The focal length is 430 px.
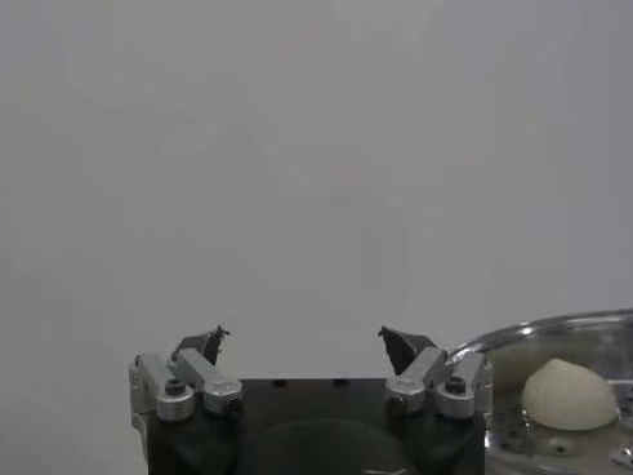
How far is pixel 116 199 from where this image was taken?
593 mm

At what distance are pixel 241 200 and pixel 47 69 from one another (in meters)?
0.34

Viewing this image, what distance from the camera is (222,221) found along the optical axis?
61.7cm

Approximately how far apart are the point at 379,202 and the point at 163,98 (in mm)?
353

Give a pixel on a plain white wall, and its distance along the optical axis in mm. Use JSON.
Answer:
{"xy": [253, 155], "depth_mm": 621}

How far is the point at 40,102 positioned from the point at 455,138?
61.2cm

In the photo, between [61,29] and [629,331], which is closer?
[629,331]

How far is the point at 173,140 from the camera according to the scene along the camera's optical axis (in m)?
0.60

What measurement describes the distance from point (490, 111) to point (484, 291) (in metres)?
0.27

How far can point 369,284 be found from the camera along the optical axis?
0.65m

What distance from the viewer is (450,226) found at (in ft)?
2.17

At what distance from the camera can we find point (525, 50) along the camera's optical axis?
667 millimetres

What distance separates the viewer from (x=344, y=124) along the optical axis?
638mm

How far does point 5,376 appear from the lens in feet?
1.89

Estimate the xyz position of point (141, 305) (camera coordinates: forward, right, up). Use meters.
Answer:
(0.603, -0.258, -0.099)

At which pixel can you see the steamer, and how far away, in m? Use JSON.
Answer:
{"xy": [588, 329], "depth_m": 0.467}

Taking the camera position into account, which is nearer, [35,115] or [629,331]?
[629,331]

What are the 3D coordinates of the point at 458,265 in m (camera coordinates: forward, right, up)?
(0.665, 0.214, -0.042)
